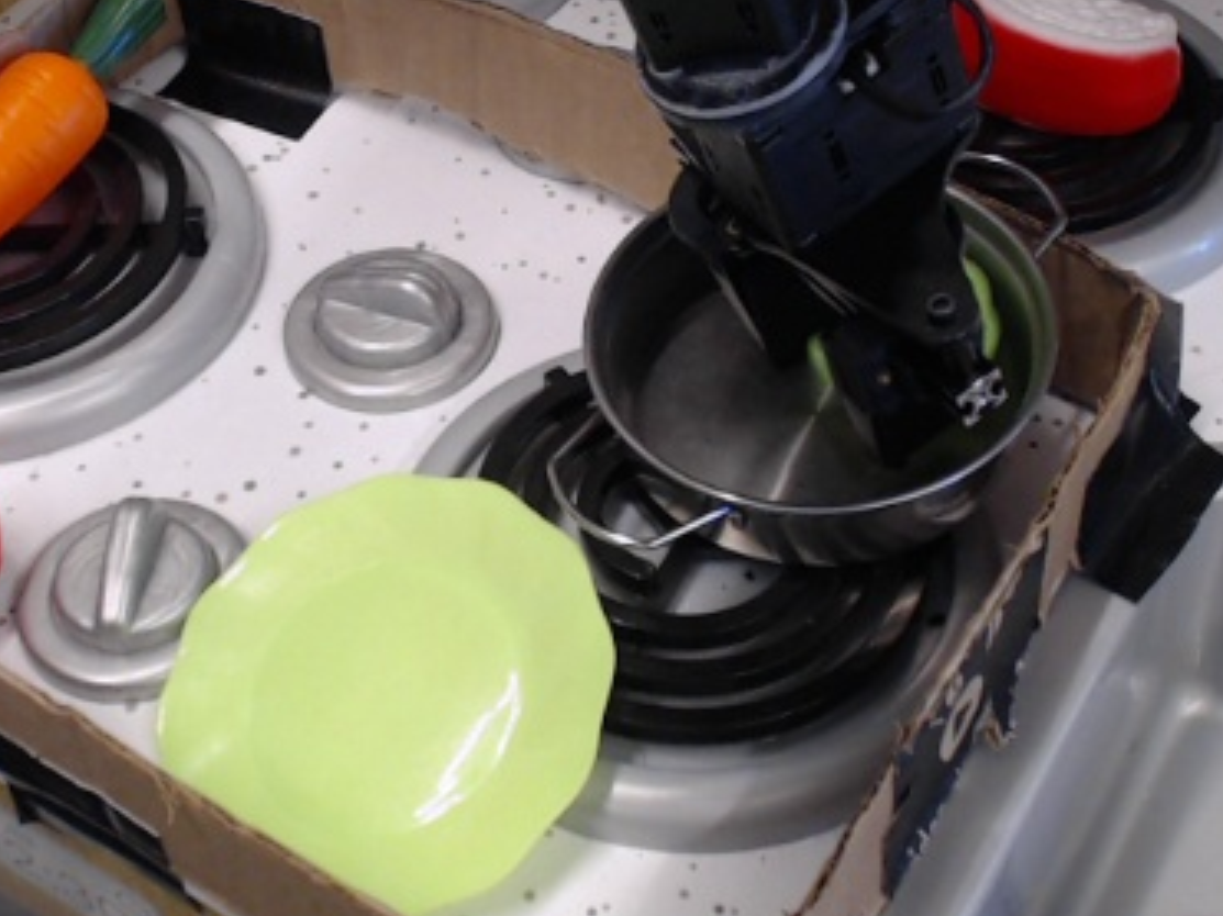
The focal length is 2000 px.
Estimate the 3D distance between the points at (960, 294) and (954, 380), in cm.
1.9
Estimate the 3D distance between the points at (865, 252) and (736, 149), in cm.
3.3
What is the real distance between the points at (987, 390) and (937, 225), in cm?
3.2
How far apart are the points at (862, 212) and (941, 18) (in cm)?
4.1
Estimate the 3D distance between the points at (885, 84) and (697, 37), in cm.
4.1
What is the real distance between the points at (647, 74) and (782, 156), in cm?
2.9
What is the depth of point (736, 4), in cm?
33.9
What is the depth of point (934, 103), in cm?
37.8
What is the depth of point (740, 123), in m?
0.352
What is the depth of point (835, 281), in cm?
37.8
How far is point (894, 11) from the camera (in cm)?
35.8
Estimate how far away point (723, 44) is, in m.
0.348
